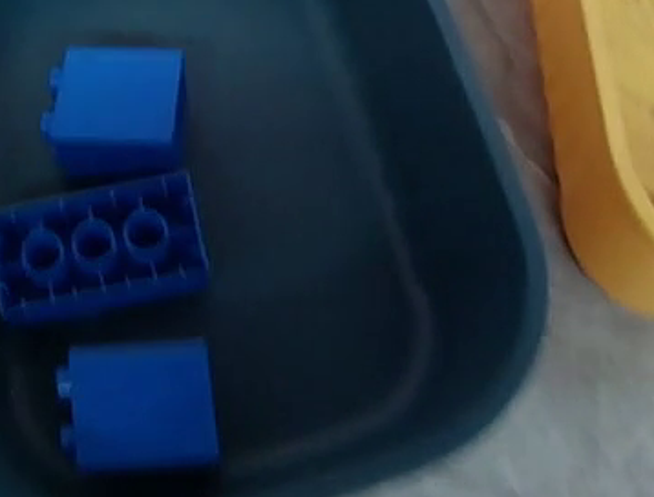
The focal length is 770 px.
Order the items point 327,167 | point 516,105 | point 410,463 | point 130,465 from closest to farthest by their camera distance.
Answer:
point 410,463 → point 130,465 → point 327,167 → point 516,105

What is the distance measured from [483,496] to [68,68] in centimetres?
18.5

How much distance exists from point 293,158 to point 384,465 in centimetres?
12.1

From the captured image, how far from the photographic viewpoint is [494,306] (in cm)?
20.0

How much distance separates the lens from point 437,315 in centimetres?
23.7

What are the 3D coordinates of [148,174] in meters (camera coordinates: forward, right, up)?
(0.235, -0.056, 0.022)

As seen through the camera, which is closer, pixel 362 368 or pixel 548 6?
pixel 362 368

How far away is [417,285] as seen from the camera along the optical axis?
0.244 meters

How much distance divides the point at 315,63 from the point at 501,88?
7.2cm

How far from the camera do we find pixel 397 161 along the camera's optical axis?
0.251 meters

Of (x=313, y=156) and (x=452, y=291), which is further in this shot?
(x=313, y=156)

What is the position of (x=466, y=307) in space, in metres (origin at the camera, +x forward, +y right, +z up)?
(0.219, 0.040, -0.017)

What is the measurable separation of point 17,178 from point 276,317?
0.099 m

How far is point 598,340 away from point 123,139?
170mm

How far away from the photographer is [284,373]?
233 mm

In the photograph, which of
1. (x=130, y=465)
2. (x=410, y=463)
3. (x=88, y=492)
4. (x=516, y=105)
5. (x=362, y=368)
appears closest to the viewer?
(x=410, y=463)

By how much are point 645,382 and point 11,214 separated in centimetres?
21.6

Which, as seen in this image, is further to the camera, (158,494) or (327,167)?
(327,167)

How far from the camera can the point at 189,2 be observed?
0.273 metres

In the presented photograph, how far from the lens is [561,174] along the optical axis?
0.257m

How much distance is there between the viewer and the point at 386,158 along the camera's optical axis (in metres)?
0.255

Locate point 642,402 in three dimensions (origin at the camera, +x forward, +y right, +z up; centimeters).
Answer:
(24.8, 10.8, -5.5)

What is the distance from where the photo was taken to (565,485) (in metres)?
0.235
